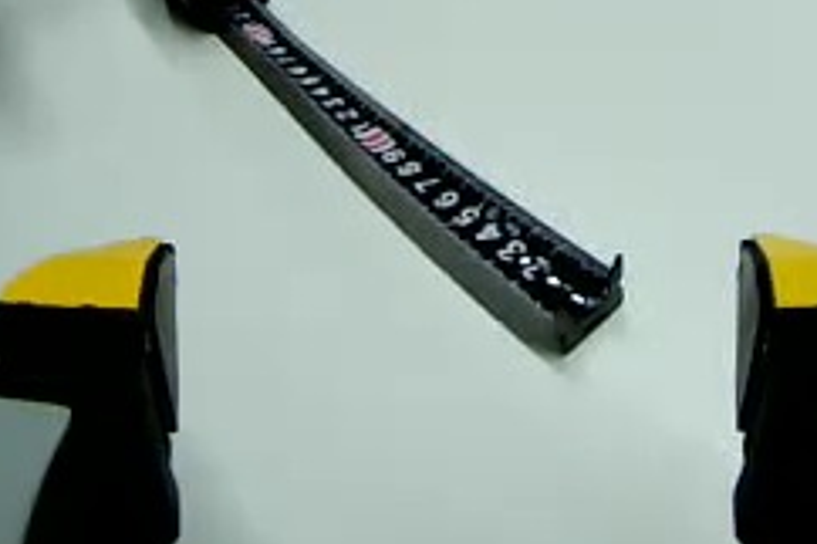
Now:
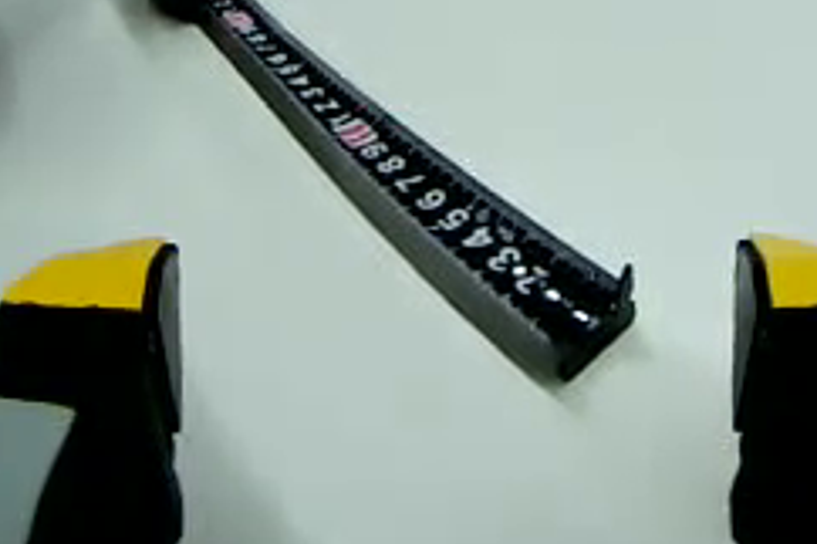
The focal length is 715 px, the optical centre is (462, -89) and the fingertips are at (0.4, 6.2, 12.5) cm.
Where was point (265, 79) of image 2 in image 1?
[287, 89]
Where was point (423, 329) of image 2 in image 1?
[435, 315]
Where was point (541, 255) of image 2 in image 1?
[544, 247]
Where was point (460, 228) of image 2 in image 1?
[473, 224]
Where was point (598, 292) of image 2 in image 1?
[592, 278]
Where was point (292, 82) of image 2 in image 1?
[313, 92]
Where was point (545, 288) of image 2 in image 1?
[547, 275]
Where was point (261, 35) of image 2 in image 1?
[281, 48]
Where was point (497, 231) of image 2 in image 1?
[505, 227]
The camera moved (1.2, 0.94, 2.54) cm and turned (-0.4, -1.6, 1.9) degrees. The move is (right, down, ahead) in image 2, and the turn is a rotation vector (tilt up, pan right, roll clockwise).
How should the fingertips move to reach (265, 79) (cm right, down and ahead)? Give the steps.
Same point in image 1: (287, 89)
Lens distortion: small
With the camera's turn undone = (287, 89) rotated by (0.4, 1.6, -1.9) degrees = (314, 88)
Parallax in x = 314 - 265 = 49 px
Pixels from centre = 314 - 462 = -148 px
Depth = (focal length * move right - pixels from centre * move ahead) / parallax = (715 * 1.2 - (-148) * 2.54) / 49 = (858 - (-375.92)) / 49 = 1233.92 / 49 = 25.2 cm
Right of the camera ~ -7.3 cm
Down from the camera ~ 6.2 cm
Offset = (right, down, depth) - fingertips = (-7.3, 6.2, 25.2) - (0.4, 6.2, 12.5) = (-7.7, 0.0, 12.7) cm
Would closing now pinch that exact spot? no
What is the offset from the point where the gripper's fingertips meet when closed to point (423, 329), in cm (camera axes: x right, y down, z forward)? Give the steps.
Same point in image 1: (435, 315)
Lens distortion: too large to triangulate
Depth by eye ~ 15.5 cm
Right of the camera ~ -1.0 cm
Down from the camera ~ 10.3 cm
Offset = (right, down, depth) - fingertips = (-1.0, 10.3, 15.5) - (0.4, 6.2, 12.5) = (-1.4, 4.1, 3.0) cm
Would closing now pinch that exact spot? no
